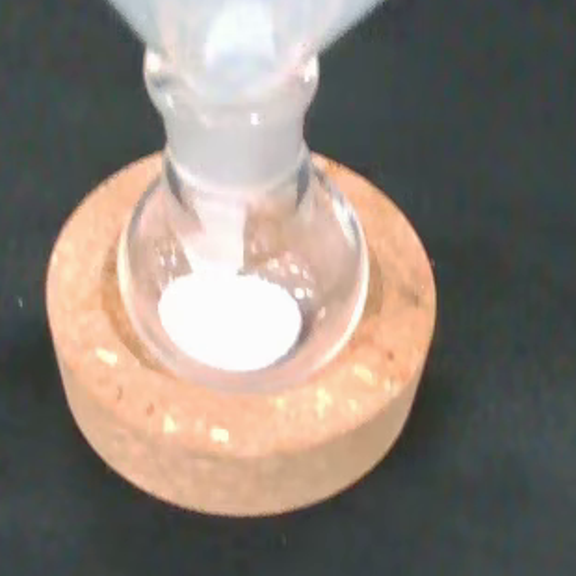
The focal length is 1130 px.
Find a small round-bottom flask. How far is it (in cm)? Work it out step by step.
Pixel: (244, 270)
Edges: (131, 219), (361, 230)
Apparent span = √((361 - 131)² + (230 - 219)²) = 230 px
Real span ≈ 4.5 cm
Depth = focal length · real span / apparent span = 1130 · 4.5 / 230 = 22.1 cm
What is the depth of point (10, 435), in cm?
24.2
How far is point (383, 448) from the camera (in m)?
0.243
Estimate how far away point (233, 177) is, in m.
0.190
